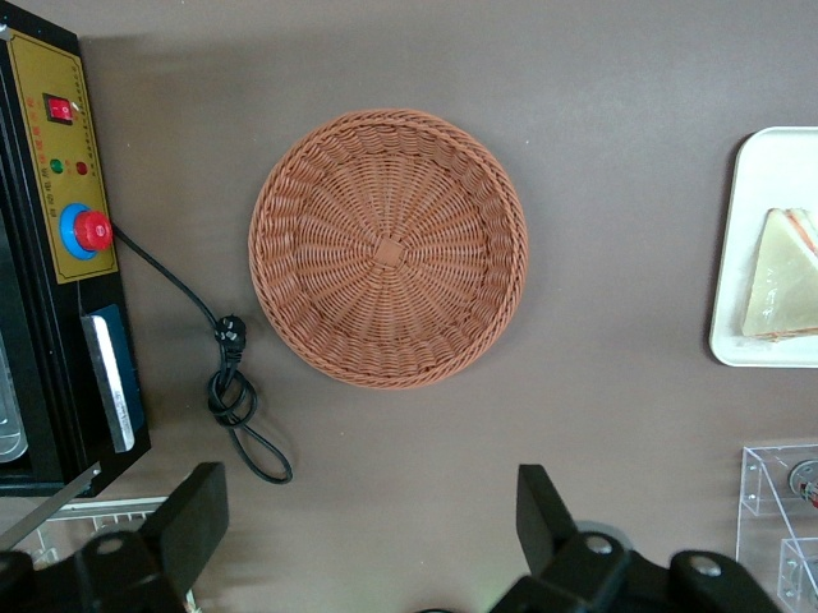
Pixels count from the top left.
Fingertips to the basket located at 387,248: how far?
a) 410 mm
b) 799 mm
a
